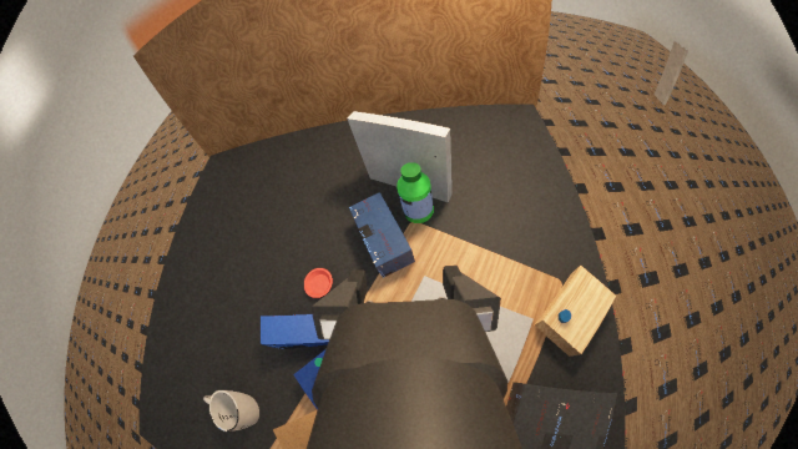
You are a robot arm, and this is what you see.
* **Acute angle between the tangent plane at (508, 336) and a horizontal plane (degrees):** 0
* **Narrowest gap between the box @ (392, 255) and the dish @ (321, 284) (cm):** 8
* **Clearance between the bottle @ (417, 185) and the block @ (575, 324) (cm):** 25
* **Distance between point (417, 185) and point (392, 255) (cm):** 11
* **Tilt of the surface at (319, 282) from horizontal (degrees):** 1
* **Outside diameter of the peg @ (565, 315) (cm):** 2
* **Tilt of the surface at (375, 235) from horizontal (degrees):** 0
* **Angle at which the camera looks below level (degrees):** 58
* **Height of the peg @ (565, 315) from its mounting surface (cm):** 1
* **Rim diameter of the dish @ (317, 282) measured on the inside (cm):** 5
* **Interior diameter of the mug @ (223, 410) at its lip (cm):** 6
